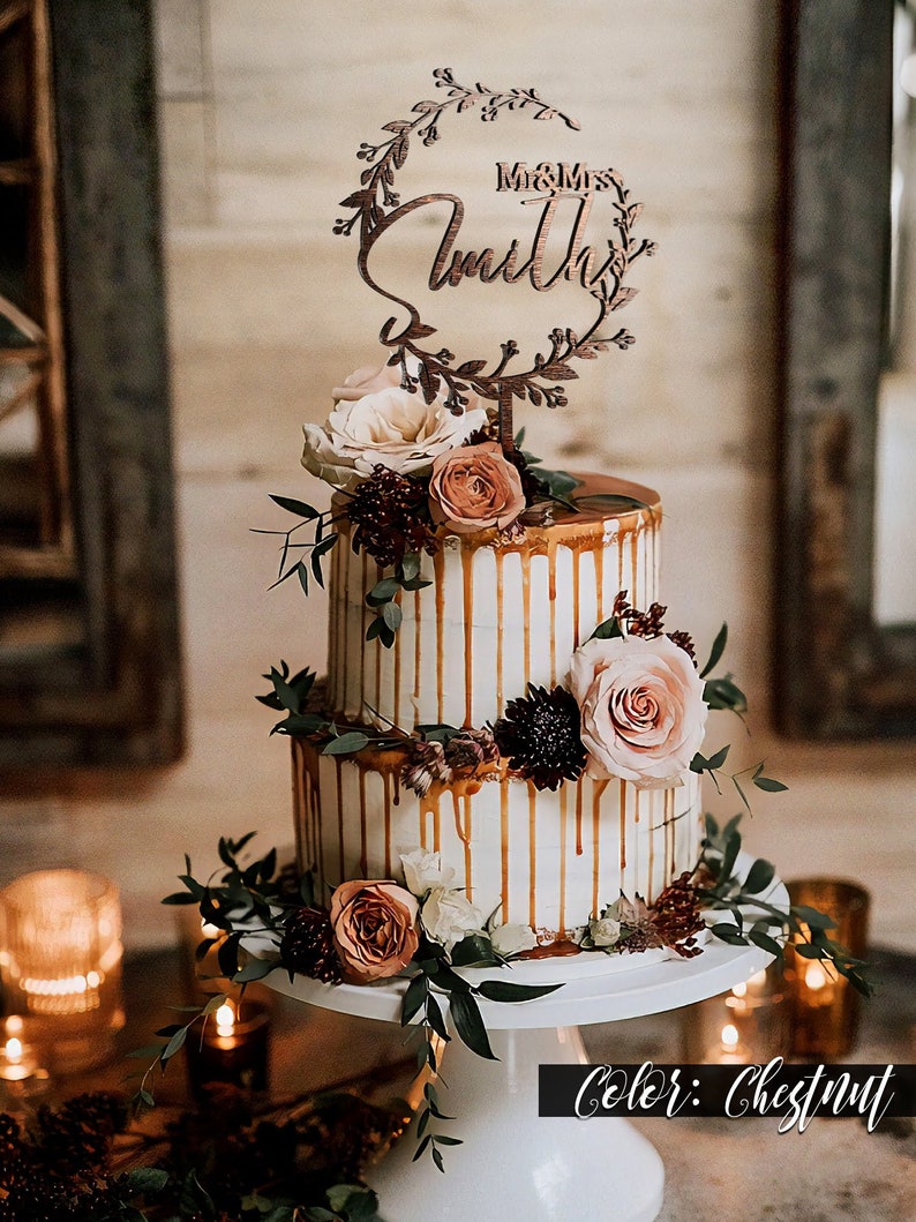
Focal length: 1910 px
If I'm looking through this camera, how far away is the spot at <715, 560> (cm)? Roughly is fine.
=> Estimated at 125 cm.
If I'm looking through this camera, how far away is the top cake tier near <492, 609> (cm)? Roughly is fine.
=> Estimated at 89 cm.
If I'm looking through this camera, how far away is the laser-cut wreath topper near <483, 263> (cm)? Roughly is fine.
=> Estimated at 90 cm.
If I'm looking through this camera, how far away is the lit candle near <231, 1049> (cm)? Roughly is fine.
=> Estimated at 108 cm.
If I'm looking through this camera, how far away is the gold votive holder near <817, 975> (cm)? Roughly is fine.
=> Estimated at 111 cm.
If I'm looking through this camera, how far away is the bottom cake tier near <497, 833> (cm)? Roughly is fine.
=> Estimated at 90 cm.
